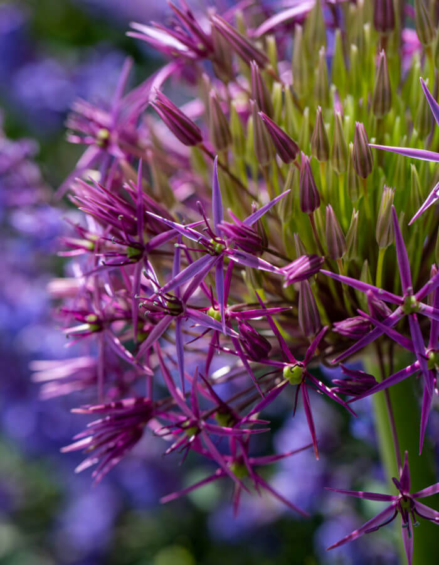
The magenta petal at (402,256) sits 6.3 in from the camera.
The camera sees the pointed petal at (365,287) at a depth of 6.3 in.
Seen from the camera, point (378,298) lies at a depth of 6.4 in.
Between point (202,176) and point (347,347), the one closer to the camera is point (347,347).
